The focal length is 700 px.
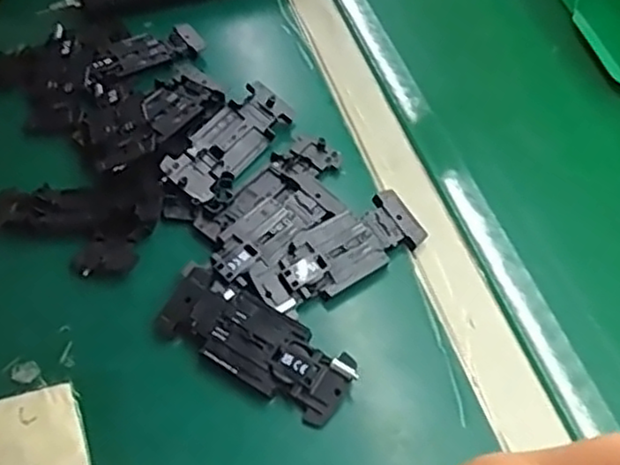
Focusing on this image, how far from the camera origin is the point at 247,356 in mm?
437

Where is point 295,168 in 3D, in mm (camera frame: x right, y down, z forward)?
(-12, -50, 545)

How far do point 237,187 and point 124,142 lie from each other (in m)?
0.09

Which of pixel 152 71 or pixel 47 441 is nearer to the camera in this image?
pixel 47 441

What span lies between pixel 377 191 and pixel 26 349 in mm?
266

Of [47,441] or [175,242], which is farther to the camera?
[175,242]

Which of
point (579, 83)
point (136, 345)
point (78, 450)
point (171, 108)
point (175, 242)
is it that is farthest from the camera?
point (579, 83)

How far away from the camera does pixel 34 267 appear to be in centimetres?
48.4

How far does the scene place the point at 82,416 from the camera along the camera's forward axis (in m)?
0.43

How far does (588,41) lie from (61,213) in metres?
0.49

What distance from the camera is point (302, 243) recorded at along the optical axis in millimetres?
486

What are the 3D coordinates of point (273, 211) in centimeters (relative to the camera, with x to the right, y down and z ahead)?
(-2.6, -1.6, 50.9)

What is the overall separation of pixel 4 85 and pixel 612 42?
1.746 feet

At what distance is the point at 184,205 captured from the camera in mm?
513

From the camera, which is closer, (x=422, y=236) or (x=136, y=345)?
(x=136, y=345)

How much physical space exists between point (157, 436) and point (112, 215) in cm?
15.8

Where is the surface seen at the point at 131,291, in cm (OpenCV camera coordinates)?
(-12.1, 4.0, 47.6)

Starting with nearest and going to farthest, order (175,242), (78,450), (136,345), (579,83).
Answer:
(78,450) → (136,345) → (175,242) → (579,83)

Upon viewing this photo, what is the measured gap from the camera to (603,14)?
0.63m

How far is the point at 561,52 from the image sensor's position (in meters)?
0.68

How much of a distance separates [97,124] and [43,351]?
19.3 cm

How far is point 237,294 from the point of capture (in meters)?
0.47

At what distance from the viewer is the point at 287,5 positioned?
69.7 centimetres
